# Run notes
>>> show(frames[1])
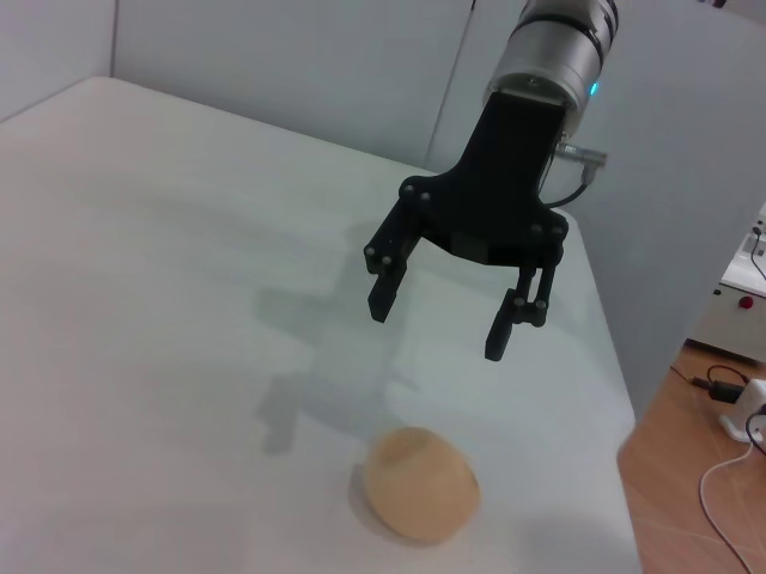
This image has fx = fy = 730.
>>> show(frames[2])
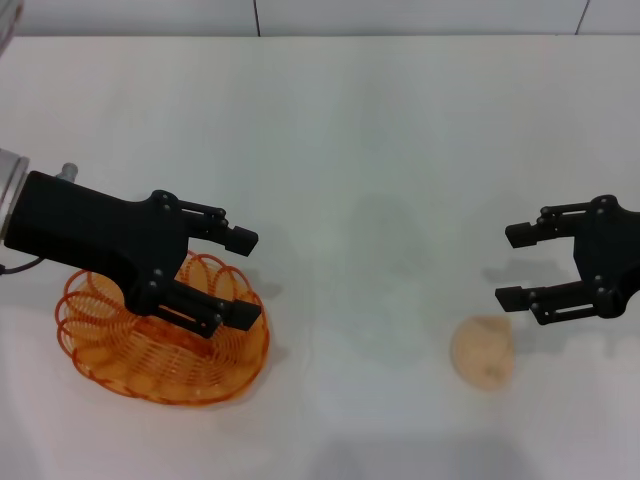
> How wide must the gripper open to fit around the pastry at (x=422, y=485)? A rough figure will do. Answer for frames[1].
6 centimetres
